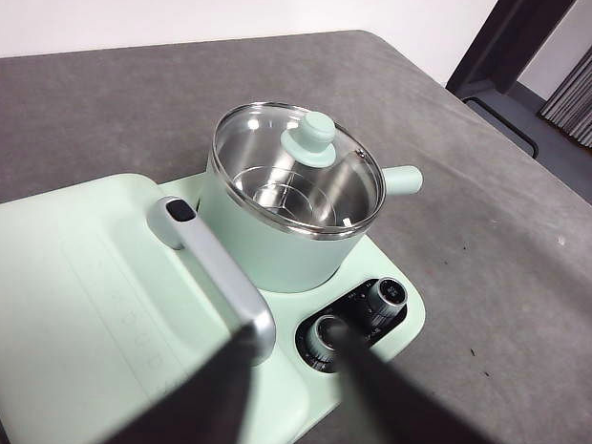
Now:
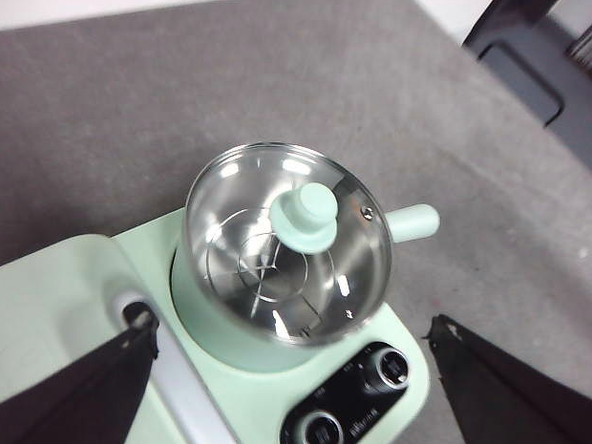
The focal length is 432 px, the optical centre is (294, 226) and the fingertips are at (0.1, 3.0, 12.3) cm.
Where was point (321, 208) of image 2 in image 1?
[323, 125]
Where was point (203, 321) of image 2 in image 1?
[230, 229]
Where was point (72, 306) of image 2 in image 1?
[120, 216]
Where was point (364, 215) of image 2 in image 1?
[358, 154]
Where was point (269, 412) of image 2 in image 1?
[286, 320]
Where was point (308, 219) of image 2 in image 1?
[314, 134]
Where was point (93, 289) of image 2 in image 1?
[136, 207]
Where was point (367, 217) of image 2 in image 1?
[360, 155]
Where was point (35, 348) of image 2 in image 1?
[91, 242]
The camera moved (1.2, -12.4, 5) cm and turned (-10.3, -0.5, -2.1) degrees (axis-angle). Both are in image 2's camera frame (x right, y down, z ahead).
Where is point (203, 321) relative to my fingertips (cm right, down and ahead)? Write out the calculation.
Same point in image 1: (230, 229)
Lens distortion: small
Corrected for the turn = (230, 229) rotated by (10.3, 0.5, 2.1) degrees = (234, 148)
Shift in y = 148 - 321 = -173 px
Pixels from centre = 148 - 226 = -78 px
Depth = (focal length * move down - pixels from centre * move ahead) / shift = (432 * (-12.4) - (-78) * 5) / (-173) = (-5356.8 - (-390)) / (-173) = -4966.8 / (-173) = 28.7 cm
Right of the camera = (x - centre x) * depth / focal length = (203 - 294) * 28.7 / 432 = -6.0 cm
Down from the camera = (y - centre y) * depth / focal length = (321 - 226) * 28.7 / 432 = 6.3 cm
Offset = (right, down, depth) - fingertips = (-6.0, 6.3, 28.7) - (0.1, 3.0, 12.3) = (-6.1, 3.3, 16.4) cm
Would the fingertips close on that exact spot? no
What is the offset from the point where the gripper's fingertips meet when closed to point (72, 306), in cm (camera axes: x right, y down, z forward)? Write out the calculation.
Same point in image 1: (120, 216)
Lens distortion: small
Corrected for the turn = (120, 216) rotated by (10.3, 0.5, 2.1) degrees = (123, 131)
Shift in y = 131 - 306 = -175 px
Pixels from centre = 131 - 226 = -95 px
Depth = (focal length * move down - pixels from centre * move ahead) / shift = (432 * (-12.4) - (-95) * 5) / (-175) = (-5356.8 - (-475)) / (-175) = -4881.8 / (-175) = 27.9 cm
Right of the camera ~ -14.2 cm
Down from the camera ~ 5.1 cm
Offset = (right, down, depth) - fingertips = (-14.2, 5.1, 27.9) - (0.1, 3.0, 12.3) = (-14.3, 2.1, 15.6) cm
Would the fingertips close on that exact spot? no
